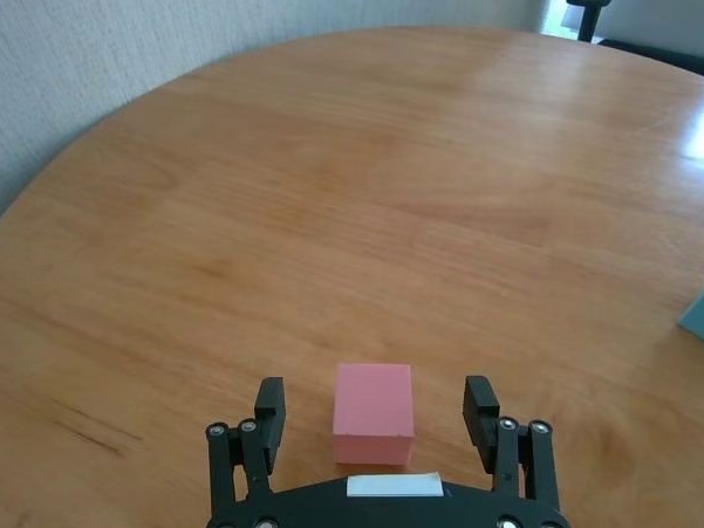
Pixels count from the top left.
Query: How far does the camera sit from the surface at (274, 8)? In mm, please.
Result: About 479 millimetres from the camera.
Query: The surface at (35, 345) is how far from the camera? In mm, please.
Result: 230 millimetres.
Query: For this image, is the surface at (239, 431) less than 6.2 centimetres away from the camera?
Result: No
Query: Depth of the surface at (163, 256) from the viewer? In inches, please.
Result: Its depth is about 10.7 inches.
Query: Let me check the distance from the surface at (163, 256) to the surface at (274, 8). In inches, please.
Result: 13.3 inches or so.
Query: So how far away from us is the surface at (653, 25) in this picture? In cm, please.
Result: I'd estimate 112.2 centimetres.
